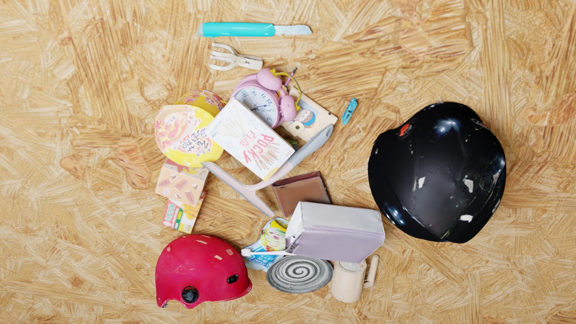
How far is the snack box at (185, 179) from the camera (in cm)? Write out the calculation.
Opposite edges: (159, 174), (203, 188)
Real size across the view ≈ 10.2 cm
Apparent size = √((203 - 159)² + (188 - 174)²) = 46 px
Focal length ≈ 410 px
Depth = focal length × real size / apparent size = 410 × 10.2 / 46 = 90.9 cm
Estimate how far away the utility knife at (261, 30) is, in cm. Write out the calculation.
Opposite edges: (197, 30), (311, 30)
Real size across the view ≈ 21.0 cm
Apparent size = 311 - 197 = 114 px
Depth = focal length × real size / apparent size = 410 × 21.0 / 114 = 75.5 cm
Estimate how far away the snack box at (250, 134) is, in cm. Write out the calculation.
Opposite edges: (218, 113), (281, 166)
Real size across the view ≈ 15.4 cm
Apparent size = √((281 - 218)² + (166 - 113)²) = 82 px
Depth = focal length × real size / apparent size = 410 × 15.4 / 82 = 77.0 cm
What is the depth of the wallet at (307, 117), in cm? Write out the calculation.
Opposite edges: (289, 90), (335, 123)
Real size across the view ≈ 11.7 cm
Apparent size = √((335 - 289)² + (123 - 90)²) = 57 px
Depth = focal length × real size / apparent size = 410 × 11.7 / 57 = 84.2 cm
